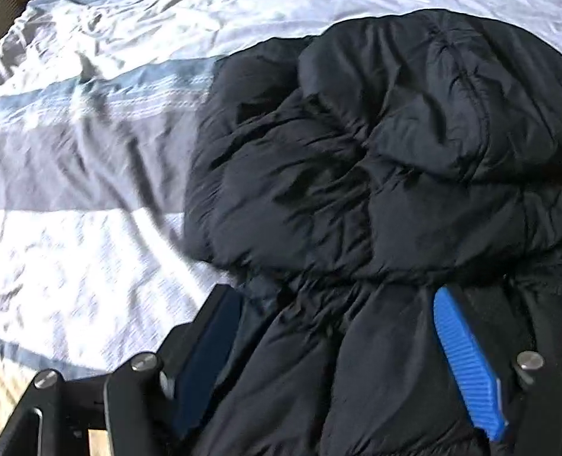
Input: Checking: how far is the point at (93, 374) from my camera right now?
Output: 0.318 m
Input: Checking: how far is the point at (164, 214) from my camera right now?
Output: 0.387 m
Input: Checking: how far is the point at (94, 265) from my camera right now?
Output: 0.368 m
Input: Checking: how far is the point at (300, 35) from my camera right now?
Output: 0.501 m
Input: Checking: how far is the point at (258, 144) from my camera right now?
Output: 0.320 m
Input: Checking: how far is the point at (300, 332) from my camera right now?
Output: 0.272 m
